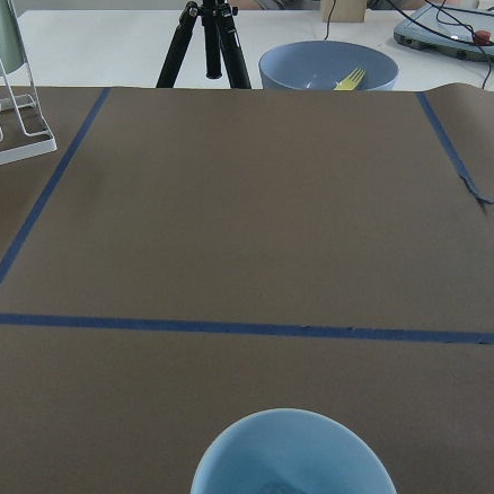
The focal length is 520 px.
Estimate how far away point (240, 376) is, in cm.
33.5
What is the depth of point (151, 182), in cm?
51.0
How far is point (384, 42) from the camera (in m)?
1.07
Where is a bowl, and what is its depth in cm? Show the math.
Position in the image: (306, 64)
Opposite edges: (258, 65), (396, 65)
Size in the image = 396 − 258 = 138 px
Real size ≈ 19.7 cm
Depth = focal length × real size ÷ size in the image = 520 × 19.7 ÷ 138 = 74.2 cm
